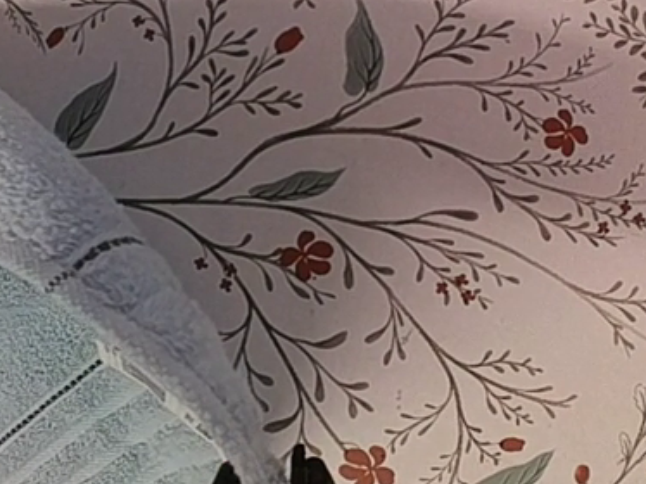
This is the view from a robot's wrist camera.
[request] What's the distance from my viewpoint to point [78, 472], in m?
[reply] ~0.184 m
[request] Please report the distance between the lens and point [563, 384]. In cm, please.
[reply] ~18.2 cm
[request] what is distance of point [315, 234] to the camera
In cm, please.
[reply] ~18.4 cm
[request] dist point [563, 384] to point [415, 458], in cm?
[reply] ~5.5 cm
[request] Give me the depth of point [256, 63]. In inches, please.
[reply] ~7.1 in
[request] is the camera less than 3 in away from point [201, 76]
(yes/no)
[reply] No
